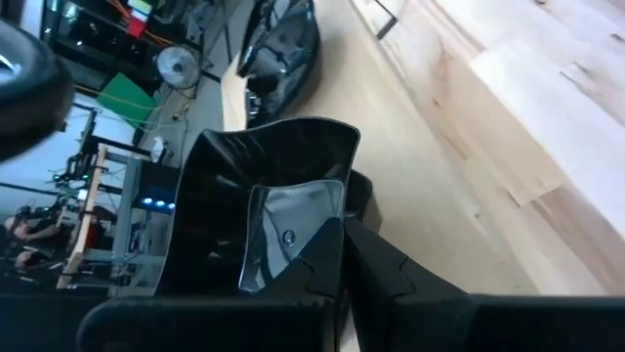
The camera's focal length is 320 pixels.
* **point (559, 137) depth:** 24 cm
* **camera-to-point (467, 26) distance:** 33 cm
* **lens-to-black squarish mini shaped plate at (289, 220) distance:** 14 cm
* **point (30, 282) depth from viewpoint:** 317 cm
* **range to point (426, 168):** 15 cm
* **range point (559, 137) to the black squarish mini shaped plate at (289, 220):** 23 cm
